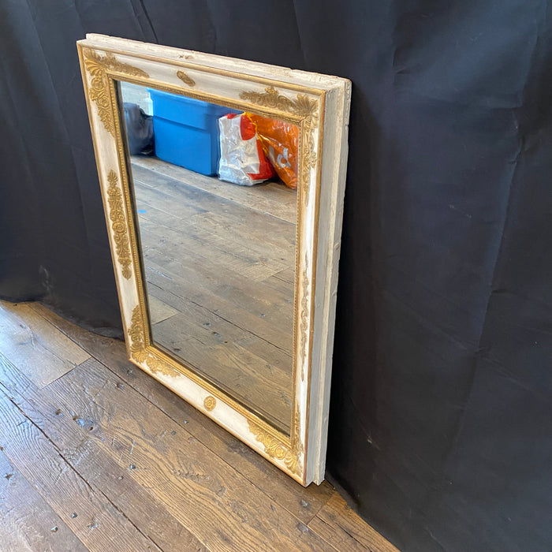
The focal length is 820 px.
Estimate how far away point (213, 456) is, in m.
1.67
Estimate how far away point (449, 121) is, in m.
1.18
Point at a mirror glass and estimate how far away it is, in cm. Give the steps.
Location: (218, 240)
Endpoints: (184, 96), (270, 423)
Span in the image = √((270 − 184)² + (423 − 96)²) = 338 px
Real span ≈ 68.0 cm
Depth = focal length × real span / span in the image = 820 × 68.0 / 338 = 165.0 cm
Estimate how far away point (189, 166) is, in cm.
164.9
